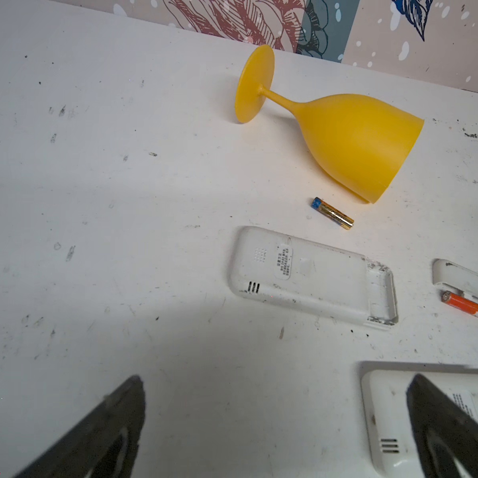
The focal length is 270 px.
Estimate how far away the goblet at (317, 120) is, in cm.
24.8
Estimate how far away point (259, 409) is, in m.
0.164
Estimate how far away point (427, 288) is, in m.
0.242
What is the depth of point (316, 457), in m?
0.158
